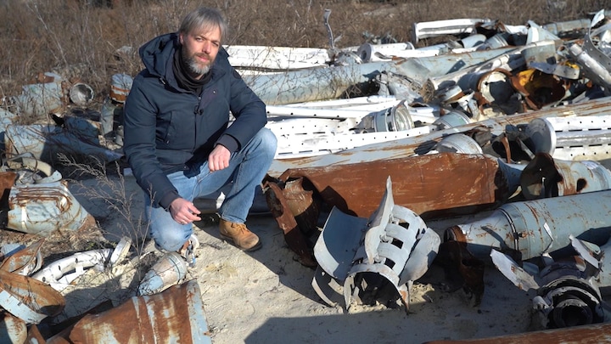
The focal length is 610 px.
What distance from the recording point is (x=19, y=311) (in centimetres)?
301

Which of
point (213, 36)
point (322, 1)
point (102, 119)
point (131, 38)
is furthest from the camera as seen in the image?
point (322, 1)

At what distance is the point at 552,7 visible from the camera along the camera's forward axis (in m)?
8.44

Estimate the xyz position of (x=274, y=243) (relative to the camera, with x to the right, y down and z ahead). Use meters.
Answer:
(-0.20, 0.46, 3.88)

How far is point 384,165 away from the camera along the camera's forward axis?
12.4 ft

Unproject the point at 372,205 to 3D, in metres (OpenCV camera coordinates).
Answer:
(0.41, 0.21, 3.73)

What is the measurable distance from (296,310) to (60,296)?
1.23 meters

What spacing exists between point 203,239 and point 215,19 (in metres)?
1.46

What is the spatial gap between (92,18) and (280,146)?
4163 mm

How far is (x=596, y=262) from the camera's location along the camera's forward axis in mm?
2879

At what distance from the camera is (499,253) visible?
9.94ft

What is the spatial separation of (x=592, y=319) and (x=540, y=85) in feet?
11.6

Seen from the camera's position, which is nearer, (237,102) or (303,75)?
(237,102)

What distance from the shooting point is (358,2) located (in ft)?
31.9

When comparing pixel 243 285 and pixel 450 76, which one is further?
pixel 450 76

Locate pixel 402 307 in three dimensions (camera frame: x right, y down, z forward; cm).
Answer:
(52, 72, 323)

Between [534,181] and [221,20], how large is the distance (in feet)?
7.16

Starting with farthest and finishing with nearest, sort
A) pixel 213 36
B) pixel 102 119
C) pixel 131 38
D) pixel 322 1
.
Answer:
pixel 322 1, pixel 131 38, pixel 102 119, pixel 213 36

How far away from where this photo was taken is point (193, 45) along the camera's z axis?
130 inches

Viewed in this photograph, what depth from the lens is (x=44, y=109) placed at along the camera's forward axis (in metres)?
6.01

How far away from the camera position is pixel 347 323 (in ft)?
10.4

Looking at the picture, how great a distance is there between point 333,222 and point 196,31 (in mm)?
1309
